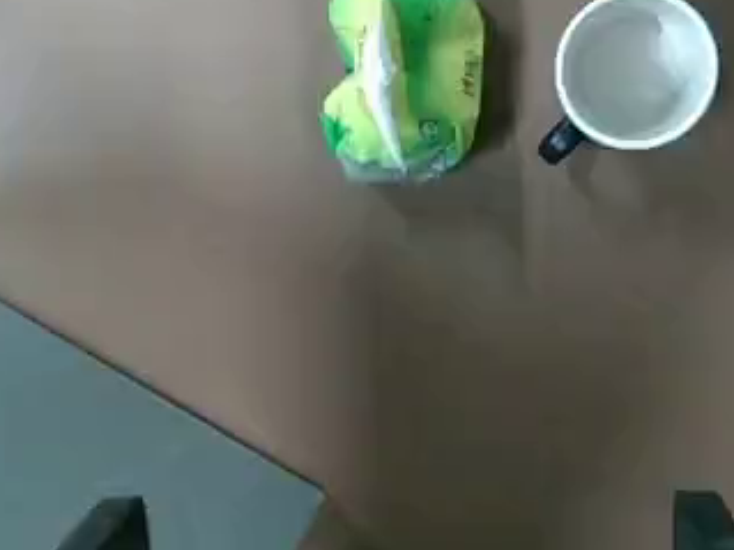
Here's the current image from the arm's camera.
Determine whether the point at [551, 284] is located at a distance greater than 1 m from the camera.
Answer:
No
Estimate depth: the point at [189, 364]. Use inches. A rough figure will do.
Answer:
About 27 in
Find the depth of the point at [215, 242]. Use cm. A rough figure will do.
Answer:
About 67 cm
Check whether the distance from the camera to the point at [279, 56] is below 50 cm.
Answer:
No
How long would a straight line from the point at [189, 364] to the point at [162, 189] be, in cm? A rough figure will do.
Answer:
About 13 cm
